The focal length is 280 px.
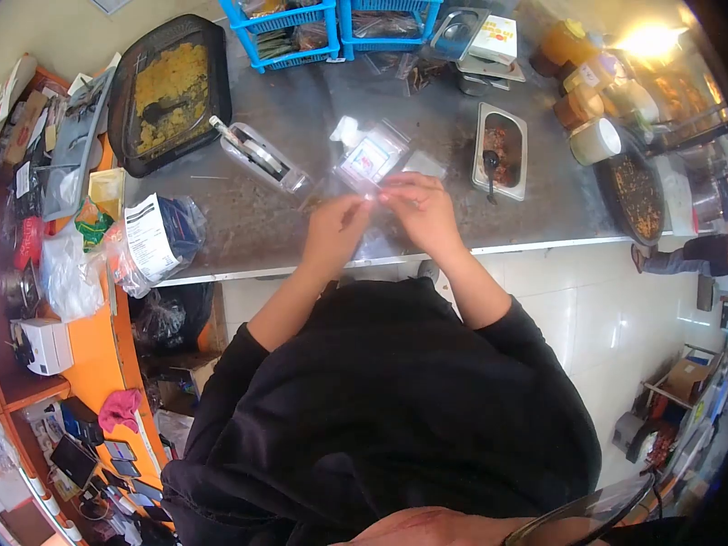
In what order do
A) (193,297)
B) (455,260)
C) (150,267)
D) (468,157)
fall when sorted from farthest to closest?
(193,297) > (468,157) > (150,267) > (455,260)

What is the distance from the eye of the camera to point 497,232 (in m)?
0.540

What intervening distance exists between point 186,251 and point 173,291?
789 millimetres

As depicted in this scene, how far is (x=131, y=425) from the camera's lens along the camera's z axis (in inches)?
20.01

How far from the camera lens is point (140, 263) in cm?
37.1

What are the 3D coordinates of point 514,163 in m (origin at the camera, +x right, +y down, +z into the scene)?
(0.321, -0.224, 0.496)

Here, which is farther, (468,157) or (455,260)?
(468,157)

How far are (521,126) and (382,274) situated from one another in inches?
39.32

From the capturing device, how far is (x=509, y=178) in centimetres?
49.3

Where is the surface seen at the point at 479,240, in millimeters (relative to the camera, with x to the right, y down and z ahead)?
(238, -65, 539)

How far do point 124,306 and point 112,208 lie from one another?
28.3cm

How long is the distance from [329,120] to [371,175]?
15.8cm

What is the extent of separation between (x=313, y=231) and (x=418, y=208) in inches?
5.34

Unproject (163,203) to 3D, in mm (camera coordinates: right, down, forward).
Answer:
(-363, -129, 408)

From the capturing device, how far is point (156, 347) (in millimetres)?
1014

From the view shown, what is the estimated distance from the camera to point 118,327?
1.764ft

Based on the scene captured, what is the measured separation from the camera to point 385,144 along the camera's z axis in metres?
0.504

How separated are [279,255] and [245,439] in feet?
1.249

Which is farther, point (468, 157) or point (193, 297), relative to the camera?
point (193, 297)

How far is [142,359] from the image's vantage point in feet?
3.116

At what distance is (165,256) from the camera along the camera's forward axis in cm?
38.9

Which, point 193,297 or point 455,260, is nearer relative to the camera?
point 455,260

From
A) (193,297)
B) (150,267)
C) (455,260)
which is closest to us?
(455,260)
